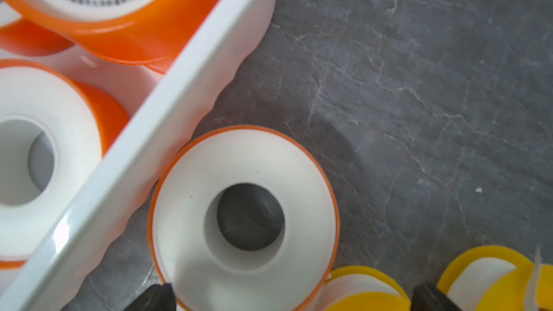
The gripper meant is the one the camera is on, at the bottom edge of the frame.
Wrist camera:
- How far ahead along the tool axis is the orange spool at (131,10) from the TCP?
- The axial distance from the jaws to the orange spool at (131,10) is 2.4 cm.
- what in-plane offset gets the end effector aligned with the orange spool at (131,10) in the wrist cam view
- Pointing the fingers straight at the orange spool at (131,10) calls for a shift of 4.7 cm to the left and 8.3 cm up.
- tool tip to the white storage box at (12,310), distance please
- Measured from the fingertips, the white storage box at (12,310) is 7.3 cm away.
